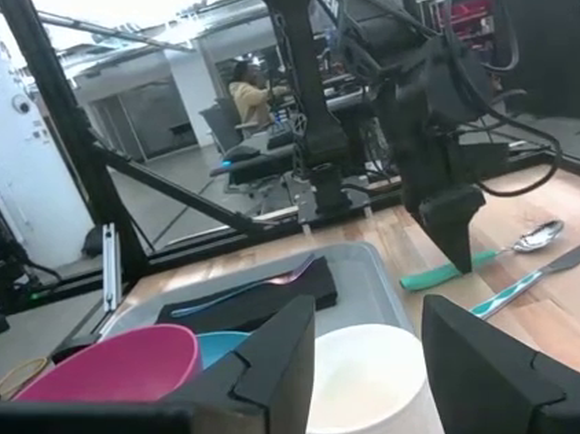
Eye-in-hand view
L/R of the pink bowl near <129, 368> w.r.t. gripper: left
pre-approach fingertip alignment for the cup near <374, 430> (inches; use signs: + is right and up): [+0.5, -4.2]
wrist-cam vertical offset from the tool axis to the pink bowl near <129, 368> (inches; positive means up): -7.0
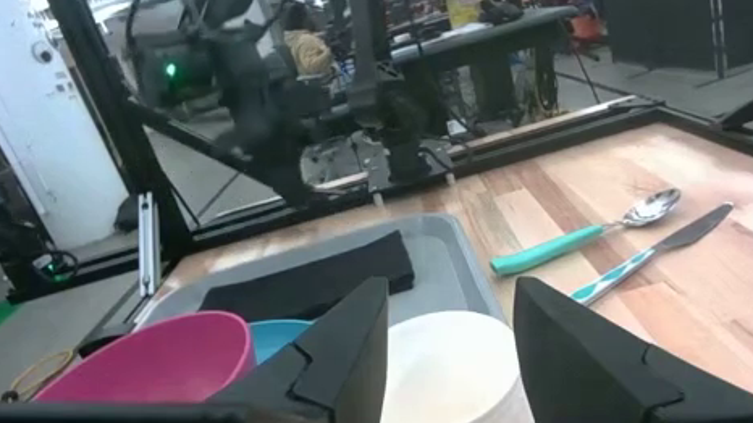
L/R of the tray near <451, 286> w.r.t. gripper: right
